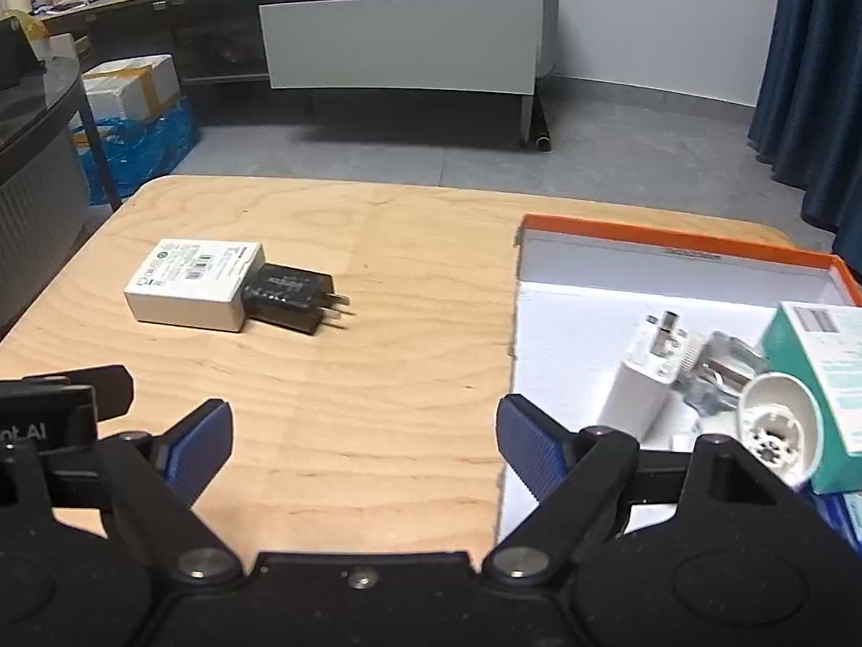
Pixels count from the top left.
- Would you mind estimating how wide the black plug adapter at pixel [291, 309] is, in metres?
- 0.036 m
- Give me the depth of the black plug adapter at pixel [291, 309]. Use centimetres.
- 29.9 cm
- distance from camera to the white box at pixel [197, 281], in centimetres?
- 31.0 cm
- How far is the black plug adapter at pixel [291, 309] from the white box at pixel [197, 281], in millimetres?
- 61 mm
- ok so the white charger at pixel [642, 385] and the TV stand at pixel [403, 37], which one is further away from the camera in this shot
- The TV stand
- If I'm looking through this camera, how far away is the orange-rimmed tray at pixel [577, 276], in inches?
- 12.1 in
